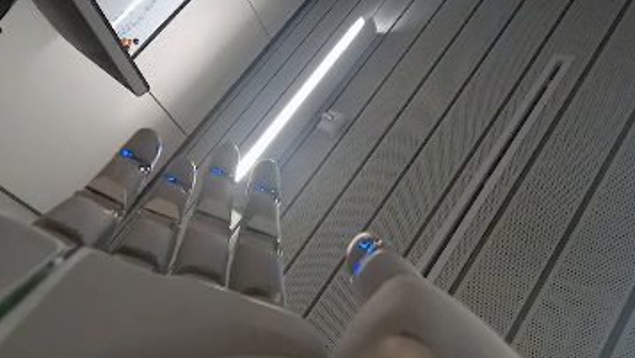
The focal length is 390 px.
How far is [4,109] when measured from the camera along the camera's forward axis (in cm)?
178.6

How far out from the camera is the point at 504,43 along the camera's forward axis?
1.88 meters

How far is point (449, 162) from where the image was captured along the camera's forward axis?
1652 mm

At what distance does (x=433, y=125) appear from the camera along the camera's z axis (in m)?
1.78

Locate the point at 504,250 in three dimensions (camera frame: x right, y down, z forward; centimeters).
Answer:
(61.2, 22.0, 139.4)

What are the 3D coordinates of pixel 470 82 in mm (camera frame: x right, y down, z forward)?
(663, -393, 1833)

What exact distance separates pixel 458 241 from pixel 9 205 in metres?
2.05

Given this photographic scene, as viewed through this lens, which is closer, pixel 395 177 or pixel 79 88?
pixel 395 177

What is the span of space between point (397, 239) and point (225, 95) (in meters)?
1.57

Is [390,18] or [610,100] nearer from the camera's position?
[610,100]

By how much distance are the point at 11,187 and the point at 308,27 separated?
1.96 m

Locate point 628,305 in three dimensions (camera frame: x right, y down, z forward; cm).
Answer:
(85.0, 32.4, 119.4)

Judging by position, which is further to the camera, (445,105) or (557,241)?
(445,105)

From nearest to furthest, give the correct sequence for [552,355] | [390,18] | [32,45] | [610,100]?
[552,355] → [610,100] → [32,45] → [390,18]

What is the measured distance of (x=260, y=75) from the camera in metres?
2.54

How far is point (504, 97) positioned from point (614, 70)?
0.36 meters

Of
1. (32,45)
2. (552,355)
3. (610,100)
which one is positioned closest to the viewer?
(552,355)

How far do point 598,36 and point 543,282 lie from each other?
1.01 m

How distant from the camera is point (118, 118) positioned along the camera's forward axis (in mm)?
2180

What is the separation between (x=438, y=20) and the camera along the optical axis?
2145 millimetres

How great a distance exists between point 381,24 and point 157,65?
131.6 centimetres

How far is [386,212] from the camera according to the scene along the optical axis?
1.64 m

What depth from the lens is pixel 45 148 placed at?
6.434ft
